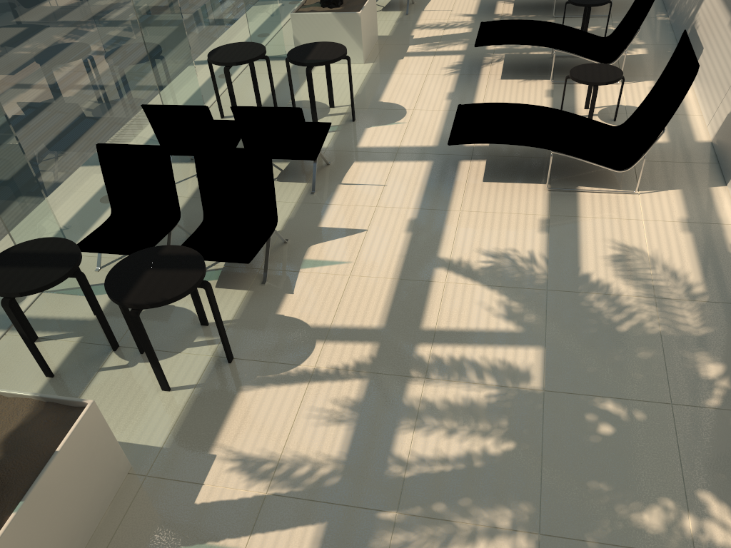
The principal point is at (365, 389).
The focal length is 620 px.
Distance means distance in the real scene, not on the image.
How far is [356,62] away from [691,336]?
21.4ft

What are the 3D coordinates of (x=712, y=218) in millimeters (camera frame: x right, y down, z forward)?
(3104, -1530, 5562)

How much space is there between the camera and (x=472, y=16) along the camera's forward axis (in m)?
9.91

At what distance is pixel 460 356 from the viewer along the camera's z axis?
180 inches

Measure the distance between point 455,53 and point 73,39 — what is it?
532 centimetres

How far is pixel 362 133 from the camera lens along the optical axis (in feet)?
23.8

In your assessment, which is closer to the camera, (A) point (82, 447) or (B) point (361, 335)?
(A) point (82, 447)

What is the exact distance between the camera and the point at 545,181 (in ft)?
20.4

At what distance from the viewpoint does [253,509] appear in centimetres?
378

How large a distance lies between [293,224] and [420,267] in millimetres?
1426

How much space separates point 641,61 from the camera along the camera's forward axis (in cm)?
815

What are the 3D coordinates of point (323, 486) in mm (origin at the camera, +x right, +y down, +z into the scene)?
(-263, 603, 3858)

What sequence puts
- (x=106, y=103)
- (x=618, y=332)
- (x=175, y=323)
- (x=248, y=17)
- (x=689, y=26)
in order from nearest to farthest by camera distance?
(x=618, y=332) < (x=175, y=323) < (x=106, y=103) < (x=689, y=26) < (x=248, y=17)

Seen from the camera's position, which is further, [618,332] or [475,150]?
[475,150]

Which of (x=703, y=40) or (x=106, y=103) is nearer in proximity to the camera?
(x=106, y=103)

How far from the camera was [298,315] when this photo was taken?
198 inches

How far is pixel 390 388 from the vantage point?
4399 millimetres

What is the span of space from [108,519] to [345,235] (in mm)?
3291

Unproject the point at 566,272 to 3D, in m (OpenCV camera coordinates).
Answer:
(1.67, -0.98, 5.18)

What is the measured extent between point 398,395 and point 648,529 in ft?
5.80

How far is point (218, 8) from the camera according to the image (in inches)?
317

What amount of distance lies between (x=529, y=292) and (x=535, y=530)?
220cm

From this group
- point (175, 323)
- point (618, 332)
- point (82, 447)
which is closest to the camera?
point (82, 447)
